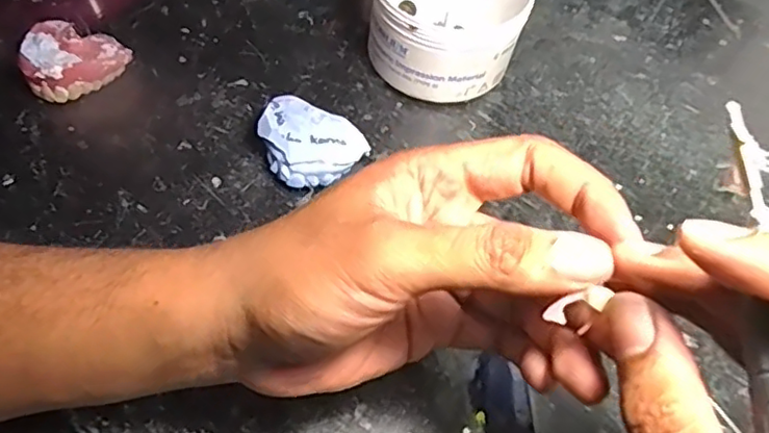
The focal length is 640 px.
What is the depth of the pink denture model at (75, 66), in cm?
39.7
